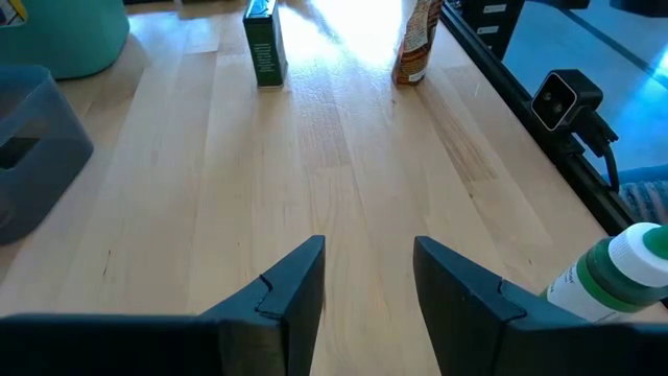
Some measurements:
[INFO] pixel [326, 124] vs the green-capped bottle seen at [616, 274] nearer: green-capped bottle seen at [616, 274]
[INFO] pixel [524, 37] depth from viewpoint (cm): 208.2
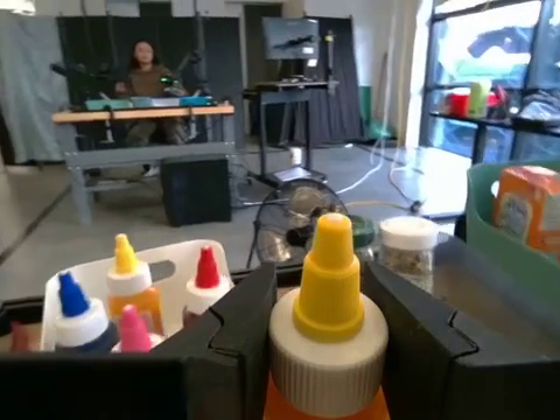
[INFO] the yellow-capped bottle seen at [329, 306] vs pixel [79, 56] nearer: yellow-capped bottle seen at [329, 306]
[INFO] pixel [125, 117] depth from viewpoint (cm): 267.2
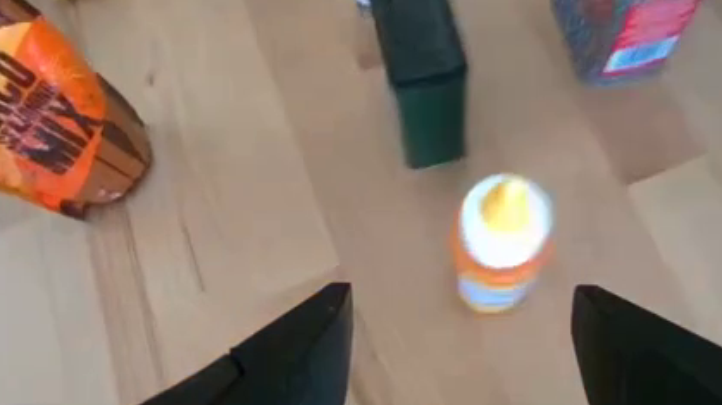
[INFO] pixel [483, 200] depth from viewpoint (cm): 16.6
